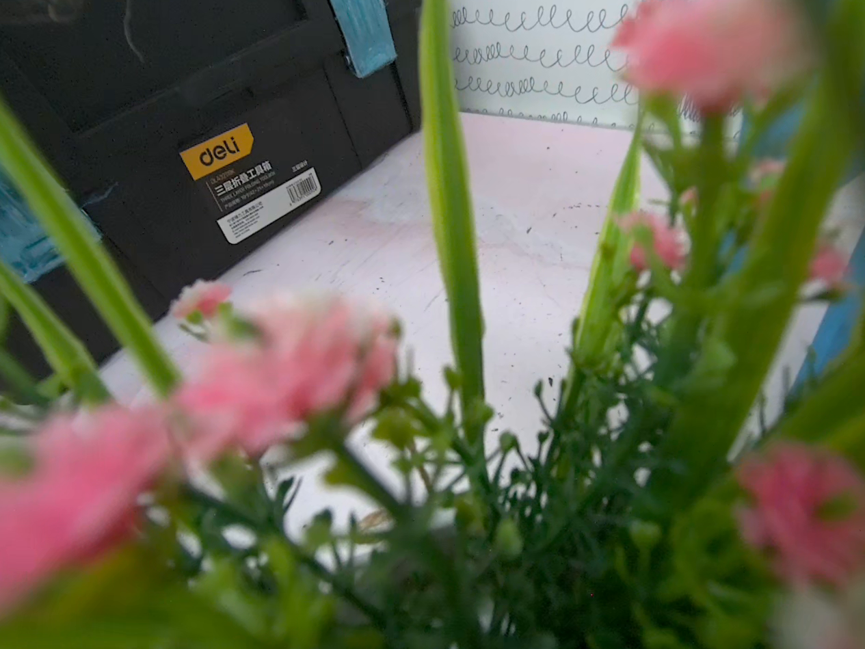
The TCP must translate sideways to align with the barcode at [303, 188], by 15.4 cm to the left.
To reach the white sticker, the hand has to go left.
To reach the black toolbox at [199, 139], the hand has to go left.
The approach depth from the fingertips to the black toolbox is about 25.5 cm.
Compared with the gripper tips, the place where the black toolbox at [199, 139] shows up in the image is higher.
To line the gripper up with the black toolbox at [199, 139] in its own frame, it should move 19.1 cm to the left and 6.3 cm up.
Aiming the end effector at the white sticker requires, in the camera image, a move up.
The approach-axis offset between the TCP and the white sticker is 28.4 cm.
